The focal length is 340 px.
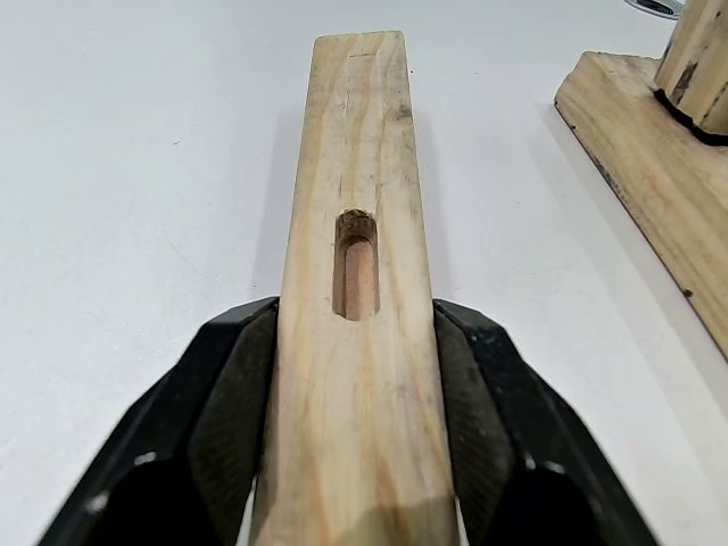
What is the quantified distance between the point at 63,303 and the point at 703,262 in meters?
0.22

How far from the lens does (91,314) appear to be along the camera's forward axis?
11.4 cm

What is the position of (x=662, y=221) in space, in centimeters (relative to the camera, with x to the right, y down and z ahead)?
(11.8, -2.8, 13.6)

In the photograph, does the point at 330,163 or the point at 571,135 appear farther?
the point at 571,135

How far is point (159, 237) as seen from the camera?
0.13 m

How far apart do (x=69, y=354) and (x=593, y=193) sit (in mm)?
211

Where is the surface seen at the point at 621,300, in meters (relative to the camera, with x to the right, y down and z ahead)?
(0.093, 0.004, 0.124)

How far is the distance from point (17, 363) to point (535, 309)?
167 mm

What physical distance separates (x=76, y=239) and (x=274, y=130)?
96mm

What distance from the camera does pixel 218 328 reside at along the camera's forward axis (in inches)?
2.73

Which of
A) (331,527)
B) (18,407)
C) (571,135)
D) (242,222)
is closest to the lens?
(331,527)

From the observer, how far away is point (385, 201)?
106 mm

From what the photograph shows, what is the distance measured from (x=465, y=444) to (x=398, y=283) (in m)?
0.04

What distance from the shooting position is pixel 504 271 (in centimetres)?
12.9

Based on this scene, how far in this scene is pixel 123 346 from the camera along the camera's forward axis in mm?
109

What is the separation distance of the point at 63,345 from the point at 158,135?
0.339ft

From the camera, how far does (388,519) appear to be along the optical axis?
6.5cm

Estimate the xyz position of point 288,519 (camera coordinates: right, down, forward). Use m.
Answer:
(-0.015, 0.044, 0.066)

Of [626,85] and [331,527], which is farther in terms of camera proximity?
[626,85]

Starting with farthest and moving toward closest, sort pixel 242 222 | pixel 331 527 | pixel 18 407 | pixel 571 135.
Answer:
pixel 571 135, pixel 242 222, pixel 18 407, pixel 331 527

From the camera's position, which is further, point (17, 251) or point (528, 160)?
point (528, 160)

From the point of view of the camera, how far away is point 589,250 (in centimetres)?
13.7

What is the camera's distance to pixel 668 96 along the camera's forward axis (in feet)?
0.49
